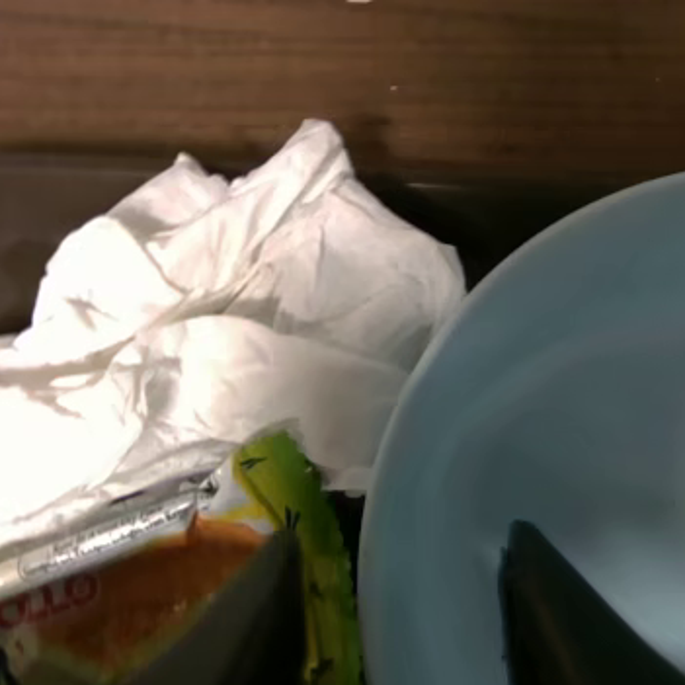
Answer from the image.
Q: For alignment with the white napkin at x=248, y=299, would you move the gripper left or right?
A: Left
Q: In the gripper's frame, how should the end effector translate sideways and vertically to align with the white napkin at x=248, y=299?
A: Left 1.0 in, up 1.3 in
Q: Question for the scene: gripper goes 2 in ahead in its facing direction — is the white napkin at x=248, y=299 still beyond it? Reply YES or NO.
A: NO
